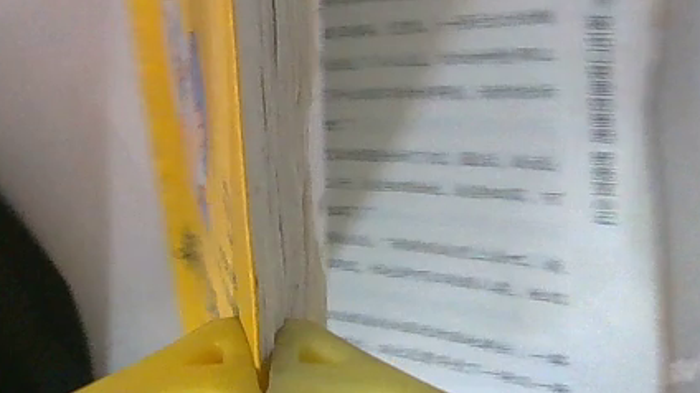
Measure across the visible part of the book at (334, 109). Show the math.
Actual size ≈ 14.4 cm
Edges: (148, 110), (648, 109)
Apparent size = √((648 − 148)² + (110 − 109)²) = 500 px
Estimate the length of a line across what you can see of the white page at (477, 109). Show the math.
Actual size ≈ 7.7 cm
Edges: (326, 111), (647, 108)
Apparent size = √((647 − 326)² + (111 − 108)²) = 321 px
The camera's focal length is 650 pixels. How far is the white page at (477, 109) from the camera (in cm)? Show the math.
Depth = focal length × actual size ÷ apparent size = 650 × 7.7 ÷ 321 = 15.6 cm
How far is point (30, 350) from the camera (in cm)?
25.0
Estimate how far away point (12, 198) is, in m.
0.274
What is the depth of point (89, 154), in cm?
24.1
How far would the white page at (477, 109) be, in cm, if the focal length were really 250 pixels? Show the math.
Depth = focal length × actual size ÷ apparent size = 250 × 7.7 ÷ 321 = 6.0 cm
